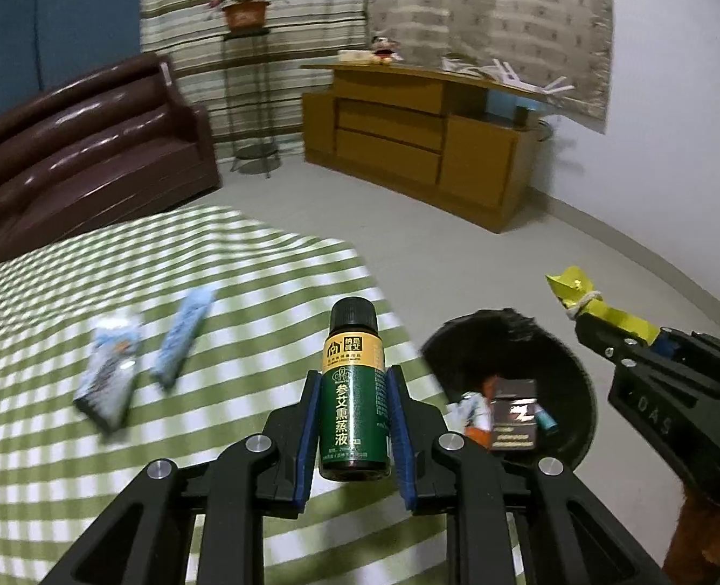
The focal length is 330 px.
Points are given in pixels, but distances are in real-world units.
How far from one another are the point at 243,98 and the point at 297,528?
2.214m

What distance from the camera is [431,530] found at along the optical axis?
11.8 centimetres

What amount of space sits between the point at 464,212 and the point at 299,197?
2.708 ft

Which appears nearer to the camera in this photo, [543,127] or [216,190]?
[543,127]

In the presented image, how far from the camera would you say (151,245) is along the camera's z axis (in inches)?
12.63

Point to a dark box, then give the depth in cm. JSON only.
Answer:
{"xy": [513, 413], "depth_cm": 32.3}

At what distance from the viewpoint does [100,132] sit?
138.0 cm

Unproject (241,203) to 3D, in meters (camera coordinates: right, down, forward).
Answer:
(-0.616, -0.466, 1.617)

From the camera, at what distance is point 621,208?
4.255 ft

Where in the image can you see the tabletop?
(53,475)

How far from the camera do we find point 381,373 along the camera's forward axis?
111 mm

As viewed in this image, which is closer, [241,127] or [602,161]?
[602,161]

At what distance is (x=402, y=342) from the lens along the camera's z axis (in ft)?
0.663

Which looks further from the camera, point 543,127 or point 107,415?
point 543,127

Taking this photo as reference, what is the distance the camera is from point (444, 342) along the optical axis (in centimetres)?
36.5

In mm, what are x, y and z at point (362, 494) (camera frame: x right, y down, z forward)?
(2, 93, 133)

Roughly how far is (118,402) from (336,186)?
1.741 m

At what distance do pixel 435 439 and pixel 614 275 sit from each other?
167.9cm

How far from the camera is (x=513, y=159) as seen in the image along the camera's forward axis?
1.181 m

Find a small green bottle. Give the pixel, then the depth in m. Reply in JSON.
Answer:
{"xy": [353, 395], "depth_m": 0.101}
